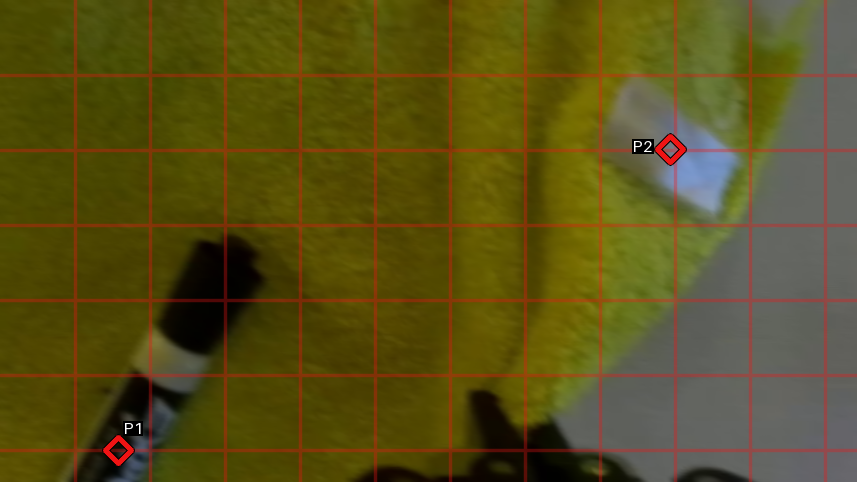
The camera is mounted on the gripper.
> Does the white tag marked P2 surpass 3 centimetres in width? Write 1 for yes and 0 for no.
0
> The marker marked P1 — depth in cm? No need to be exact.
17 centimetres
